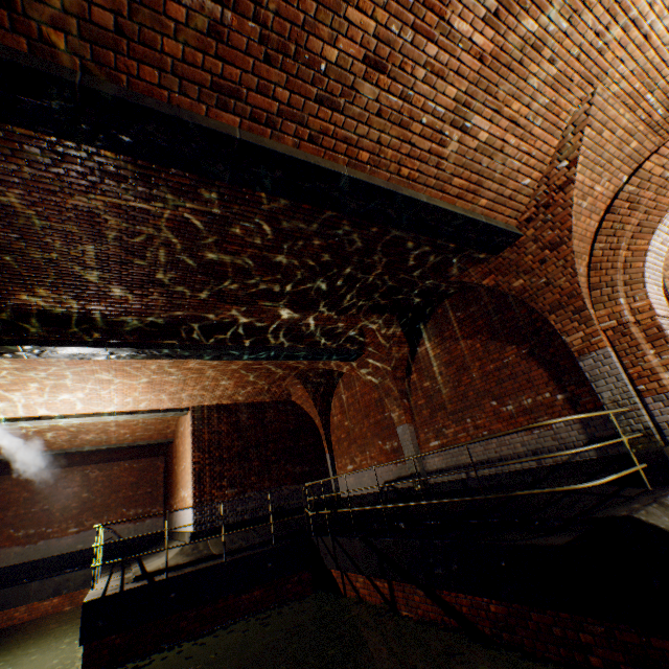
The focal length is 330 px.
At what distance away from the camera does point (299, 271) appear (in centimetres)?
618

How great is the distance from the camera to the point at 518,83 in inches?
147

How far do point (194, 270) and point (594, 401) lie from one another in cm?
705

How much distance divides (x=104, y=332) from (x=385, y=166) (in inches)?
228

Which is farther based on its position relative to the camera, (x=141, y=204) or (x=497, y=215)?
(x=497, y=215)

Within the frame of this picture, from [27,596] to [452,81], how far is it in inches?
800

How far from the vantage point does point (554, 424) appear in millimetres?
6121

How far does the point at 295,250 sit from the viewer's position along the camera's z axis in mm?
5539

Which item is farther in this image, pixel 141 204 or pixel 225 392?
pixel 225 392

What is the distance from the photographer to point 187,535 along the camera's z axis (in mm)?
9844

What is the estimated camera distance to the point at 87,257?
4.90 metres

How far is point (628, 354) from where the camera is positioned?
203 inches

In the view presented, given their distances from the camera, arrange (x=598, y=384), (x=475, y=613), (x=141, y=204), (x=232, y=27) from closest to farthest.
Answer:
(x=232, y=27), (x=141, y=204), (x=475, y=613), (x=598, y=384)

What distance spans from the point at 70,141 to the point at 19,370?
277 inches

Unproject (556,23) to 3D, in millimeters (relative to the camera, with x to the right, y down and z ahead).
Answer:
(2197, -3076, 3309)

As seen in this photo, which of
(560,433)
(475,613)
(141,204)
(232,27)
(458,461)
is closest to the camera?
(232,27)

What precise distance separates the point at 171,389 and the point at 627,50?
1156cm

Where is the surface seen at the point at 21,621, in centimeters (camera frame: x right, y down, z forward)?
(-1166, 1069, 1246)

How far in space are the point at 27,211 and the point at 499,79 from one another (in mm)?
5656

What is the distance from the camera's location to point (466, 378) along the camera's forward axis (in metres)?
7.79

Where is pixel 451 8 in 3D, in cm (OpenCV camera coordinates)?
(105, -294, 302)

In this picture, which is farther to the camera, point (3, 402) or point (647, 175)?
point (3, 402)

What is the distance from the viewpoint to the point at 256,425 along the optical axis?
12.1 m
